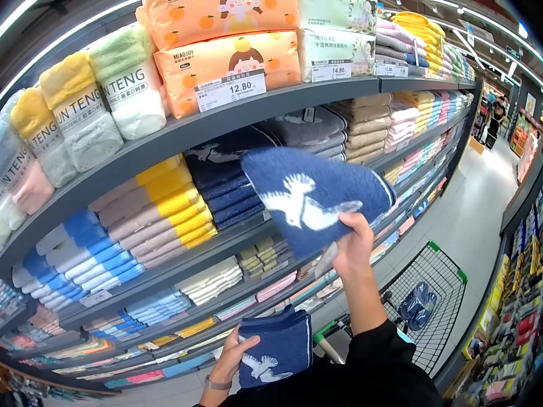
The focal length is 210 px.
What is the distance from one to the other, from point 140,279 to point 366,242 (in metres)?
0.472

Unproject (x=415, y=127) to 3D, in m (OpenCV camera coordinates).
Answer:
(0.572, -0.302, 0.643)

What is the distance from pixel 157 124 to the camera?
22.9cm

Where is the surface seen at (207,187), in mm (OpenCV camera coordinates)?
(-118, -30, 370)

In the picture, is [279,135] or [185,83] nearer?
[185,83]

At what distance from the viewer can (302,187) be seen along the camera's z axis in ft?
0.894

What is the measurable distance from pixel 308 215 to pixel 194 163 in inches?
9.53

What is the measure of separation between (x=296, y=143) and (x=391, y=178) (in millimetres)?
583

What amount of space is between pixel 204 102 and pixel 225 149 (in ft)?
0.503

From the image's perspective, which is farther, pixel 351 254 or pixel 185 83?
pixel 351 254

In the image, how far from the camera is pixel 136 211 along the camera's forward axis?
0.314m

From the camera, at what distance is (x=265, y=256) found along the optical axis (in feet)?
1.975

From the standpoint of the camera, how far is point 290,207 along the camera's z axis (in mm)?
270

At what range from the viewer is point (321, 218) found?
0.270 meters

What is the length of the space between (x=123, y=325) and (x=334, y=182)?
0.743 meters

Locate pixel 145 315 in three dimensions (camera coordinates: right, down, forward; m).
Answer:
(-0.395, 0.355, 0.504)

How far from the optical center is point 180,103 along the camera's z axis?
0.239 meters

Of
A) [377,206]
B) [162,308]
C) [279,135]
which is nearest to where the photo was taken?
[377,206]

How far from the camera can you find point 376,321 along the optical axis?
1.032 ft

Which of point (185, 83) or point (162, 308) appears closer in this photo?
point (185, 83)

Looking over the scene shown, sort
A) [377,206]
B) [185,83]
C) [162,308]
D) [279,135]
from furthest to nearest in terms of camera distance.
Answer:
1. [162,308]
2. [279,135]
3. [377,206]
4. [185,83]

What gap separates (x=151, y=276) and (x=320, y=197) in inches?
15.83

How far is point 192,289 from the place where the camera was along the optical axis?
541 mm
